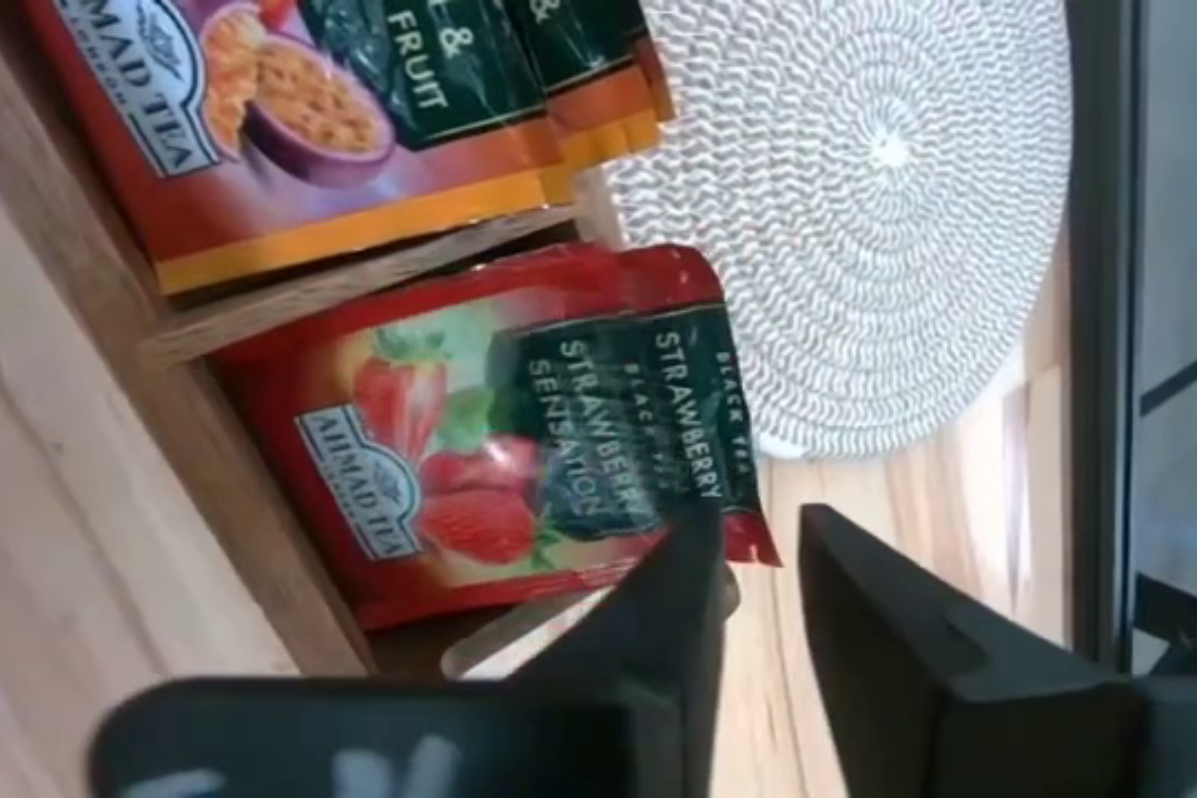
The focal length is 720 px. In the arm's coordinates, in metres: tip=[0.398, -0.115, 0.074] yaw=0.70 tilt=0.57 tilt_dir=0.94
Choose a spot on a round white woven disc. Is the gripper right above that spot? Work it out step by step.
Round white woven disc: at (854, 169)
Where the gripper would land: (680, 482)
Gap right in the picture ≈ 0.095 m
Gap up in the picture ≈ 0.061 m
Picture right, in the arm's axes = (cos(yaw), sin(yaw)) = (cos(0.70), sin(0.70)) = (0.765, 0.644)
Picture up, in the arm's axes = (-sin(yaw), cos(yaw)) = (-0.644, 0.765)
Move = gap right × picture right + gap up × picture up = 0.095 × (0.765, 0.644) + 0.061 × (-0.644, 0.765) = (0.033, 0.108) m
Goal = tip + move = (0.398, -0.115) + (0.033, 0.108) = (0.431, -0.007) m
Length of the move = √(0.033² + 0.108²) = 0.113 m
Lined up (within 0.02 m)? 0.113 ≥ 0.02, so no
